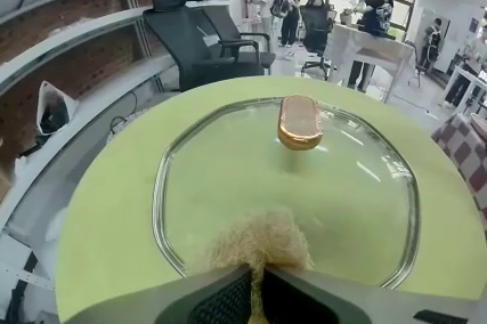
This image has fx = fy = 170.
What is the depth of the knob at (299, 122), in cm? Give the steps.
True size ≈ 3.6 cm
Opposite edges: (278, 122), (321, 122)
Size in the image = 321 - 278 = 43 px
Depth = focal length * true size / size in the image = 170 * 3.6 / 43 = 14.2 cm
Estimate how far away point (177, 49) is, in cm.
91.6
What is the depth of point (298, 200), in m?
0.18
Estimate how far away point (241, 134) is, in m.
0.24
